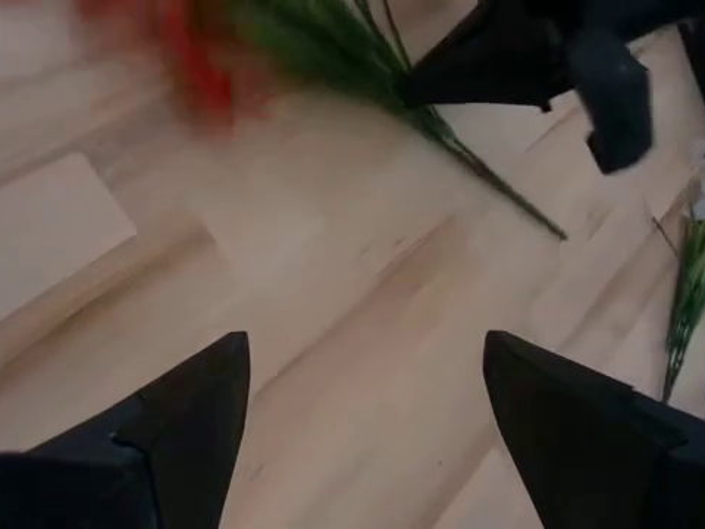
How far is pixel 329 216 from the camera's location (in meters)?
0.256

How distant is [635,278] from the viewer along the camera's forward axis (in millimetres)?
419

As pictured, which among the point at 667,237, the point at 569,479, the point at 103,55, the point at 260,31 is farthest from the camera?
the point at 667,237

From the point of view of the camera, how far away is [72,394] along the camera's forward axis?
185mm

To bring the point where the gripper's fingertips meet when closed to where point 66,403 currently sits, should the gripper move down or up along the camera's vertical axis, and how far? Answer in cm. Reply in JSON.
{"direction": "down", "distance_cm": 3.6}

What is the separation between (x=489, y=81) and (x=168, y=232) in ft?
0.583

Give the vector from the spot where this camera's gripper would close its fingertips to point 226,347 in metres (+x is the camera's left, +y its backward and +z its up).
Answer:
(0.029, 0.017, 0.004)

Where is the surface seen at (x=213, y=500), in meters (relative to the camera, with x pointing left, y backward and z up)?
(0.024, -0.080, -0.041)

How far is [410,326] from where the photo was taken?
0.282 meters

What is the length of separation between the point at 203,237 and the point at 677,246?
0.450m

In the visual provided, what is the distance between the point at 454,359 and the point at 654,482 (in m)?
0.243

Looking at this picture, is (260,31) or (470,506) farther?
(470,506)

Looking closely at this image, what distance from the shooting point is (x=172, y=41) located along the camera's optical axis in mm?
215

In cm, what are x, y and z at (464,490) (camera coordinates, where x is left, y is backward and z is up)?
(-7.0, -29.8, -14.1)

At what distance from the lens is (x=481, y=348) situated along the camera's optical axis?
0.312 metres

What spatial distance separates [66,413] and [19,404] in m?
0.017

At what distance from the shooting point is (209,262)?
219 millimetres

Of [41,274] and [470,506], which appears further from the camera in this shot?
[470,506]

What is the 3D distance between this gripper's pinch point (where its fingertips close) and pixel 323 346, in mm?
143

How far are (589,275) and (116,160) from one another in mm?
345

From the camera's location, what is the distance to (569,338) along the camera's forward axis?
365mm

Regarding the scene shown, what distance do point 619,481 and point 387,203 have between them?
0.221 metres

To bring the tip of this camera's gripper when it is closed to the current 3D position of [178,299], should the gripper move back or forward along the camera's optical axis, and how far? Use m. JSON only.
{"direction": "forward", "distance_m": 0.100}

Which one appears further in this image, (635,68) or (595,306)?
(595,306)

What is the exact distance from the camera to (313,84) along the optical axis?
0.836 ft

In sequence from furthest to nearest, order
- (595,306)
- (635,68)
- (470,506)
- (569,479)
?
(595,306) > (470,506) > (635,68) > (569,479)

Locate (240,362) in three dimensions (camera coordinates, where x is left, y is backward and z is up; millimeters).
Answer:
(22, -93, -19)
